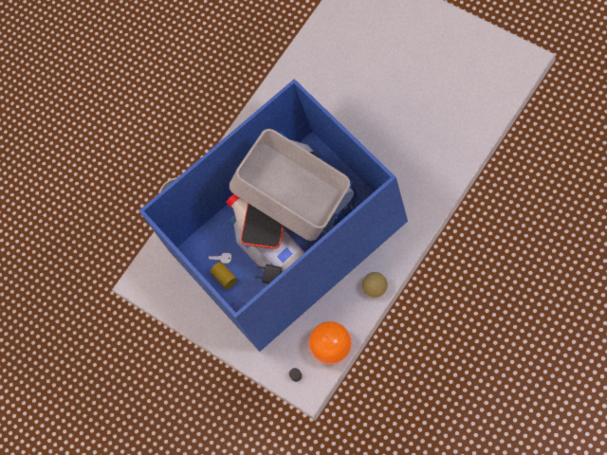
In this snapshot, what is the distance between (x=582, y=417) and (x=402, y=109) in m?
1.008

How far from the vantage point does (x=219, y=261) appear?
107.69 inches

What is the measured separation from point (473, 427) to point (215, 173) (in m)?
1.101

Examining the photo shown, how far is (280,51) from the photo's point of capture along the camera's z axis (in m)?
3.851

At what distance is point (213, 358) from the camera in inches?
139.13

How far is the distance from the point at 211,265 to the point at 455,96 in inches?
24.40

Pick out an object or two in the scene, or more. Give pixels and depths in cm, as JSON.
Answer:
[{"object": "plug", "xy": [269, 273], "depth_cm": 258.0}, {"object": "cylinder", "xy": [223, 275], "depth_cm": 268.7}]

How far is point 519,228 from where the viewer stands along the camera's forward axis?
3.522 meters

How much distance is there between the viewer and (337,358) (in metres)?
2.563

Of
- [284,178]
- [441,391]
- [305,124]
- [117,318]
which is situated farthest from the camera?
[117,318]

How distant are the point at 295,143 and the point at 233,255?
0.898 ft

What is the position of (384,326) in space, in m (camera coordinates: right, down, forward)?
(0.212, 0.259, 3.485)

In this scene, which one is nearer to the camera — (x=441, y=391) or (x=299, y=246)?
(x=299, y=246)

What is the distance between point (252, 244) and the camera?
8.411ft

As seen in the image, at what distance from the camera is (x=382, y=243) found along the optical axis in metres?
2.689

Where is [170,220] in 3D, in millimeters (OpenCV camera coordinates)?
(-266, -14, 2662)

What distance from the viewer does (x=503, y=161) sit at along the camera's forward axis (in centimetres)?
360.2

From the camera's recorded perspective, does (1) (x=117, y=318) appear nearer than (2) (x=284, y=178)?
No
